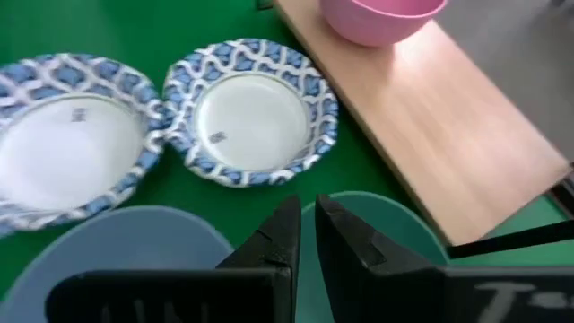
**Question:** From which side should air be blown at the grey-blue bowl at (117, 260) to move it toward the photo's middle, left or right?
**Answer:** left

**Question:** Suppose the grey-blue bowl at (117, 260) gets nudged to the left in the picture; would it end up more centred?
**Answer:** no

